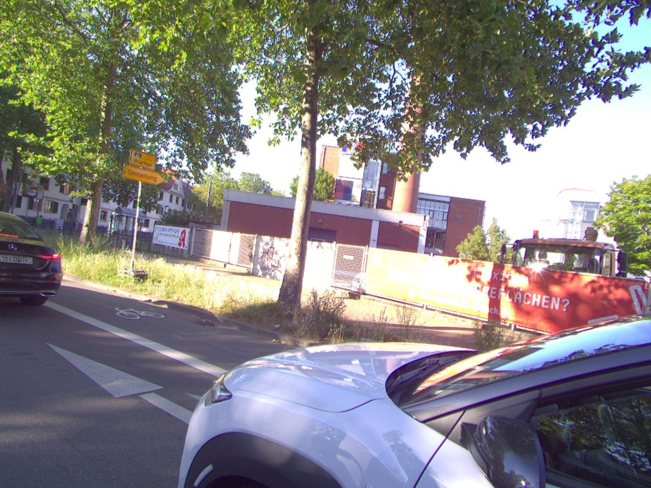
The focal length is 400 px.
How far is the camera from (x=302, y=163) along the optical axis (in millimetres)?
8136

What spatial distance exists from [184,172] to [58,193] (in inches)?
1915

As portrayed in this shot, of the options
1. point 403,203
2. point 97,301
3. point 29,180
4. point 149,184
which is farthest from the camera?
point 403,203

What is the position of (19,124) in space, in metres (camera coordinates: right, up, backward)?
(-22.52, 8.49, -29.69)

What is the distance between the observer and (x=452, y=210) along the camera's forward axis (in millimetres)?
62647

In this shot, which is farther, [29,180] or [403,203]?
[403,203]

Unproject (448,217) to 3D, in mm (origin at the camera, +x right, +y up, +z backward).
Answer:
(19199, 3950, -62626)

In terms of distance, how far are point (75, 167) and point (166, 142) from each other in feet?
23.7

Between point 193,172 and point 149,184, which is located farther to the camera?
point 193,172

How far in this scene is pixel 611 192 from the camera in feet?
86.6

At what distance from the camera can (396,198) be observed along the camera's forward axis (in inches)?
2180

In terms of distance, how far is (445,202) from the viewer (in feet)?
206

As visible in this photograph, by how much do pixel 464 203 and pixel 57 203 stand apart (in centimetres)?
5992

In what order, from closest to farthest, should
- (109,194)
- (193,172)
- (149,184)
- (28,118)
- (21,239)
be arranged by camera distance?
(21,239), (149,184), (193,172), (28,118), (109,194)

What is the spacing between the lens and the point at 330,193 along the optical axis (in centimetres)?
5282

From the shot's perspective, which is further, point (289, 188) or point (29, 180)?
point (289, 188)

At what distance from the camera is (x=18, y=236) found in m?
6.05

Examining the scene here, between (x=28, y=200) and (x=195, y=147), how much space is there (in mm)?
47287

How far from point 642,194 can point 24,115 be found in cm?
4170

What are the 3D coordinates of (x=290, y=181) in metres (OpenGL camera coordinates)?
(-4.78, 8.31, -55.62)

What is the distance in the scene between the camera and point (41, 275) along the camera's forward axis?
588 cm

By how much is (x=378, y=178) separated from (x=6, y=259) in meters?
51.5

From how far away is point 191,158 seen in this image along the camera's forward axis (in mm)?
19102
